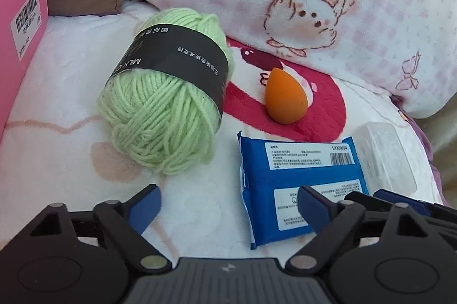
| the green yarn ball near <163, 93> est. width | 0.07 meters |
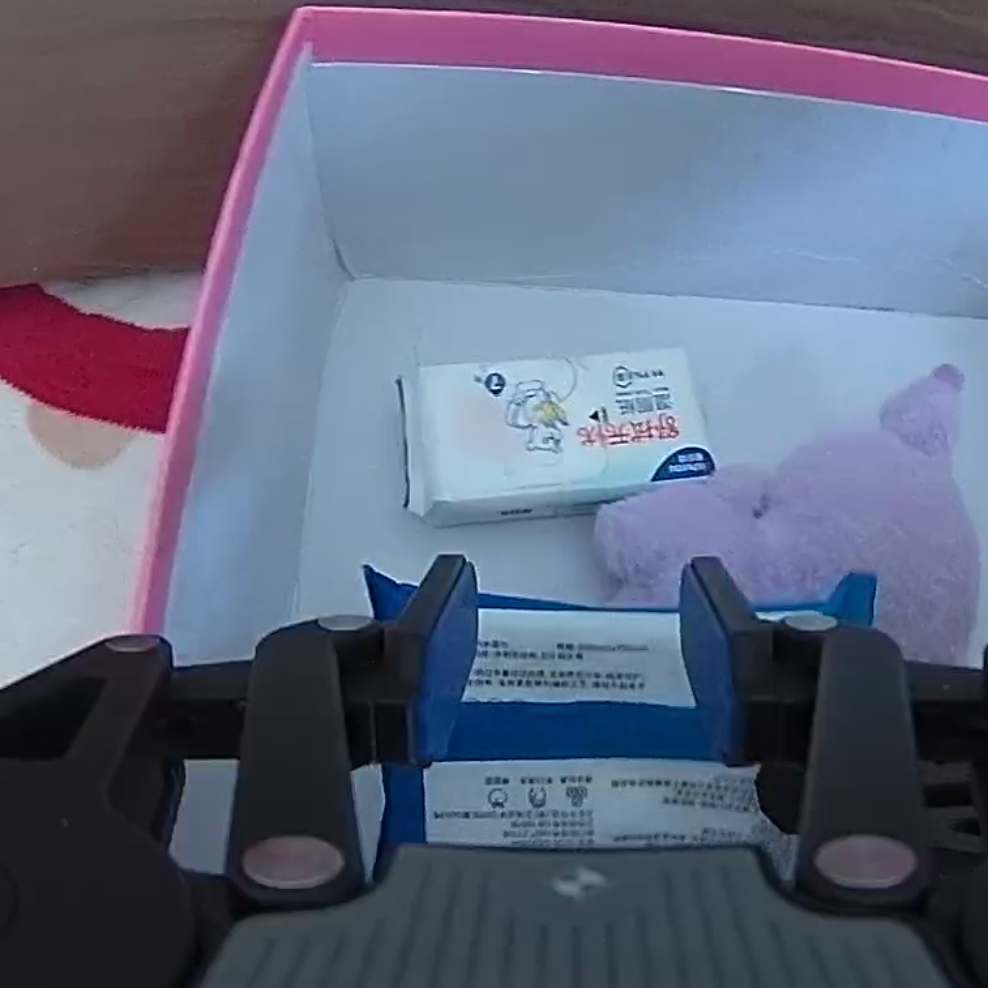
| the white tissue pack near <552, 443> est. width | 0.04 meters |
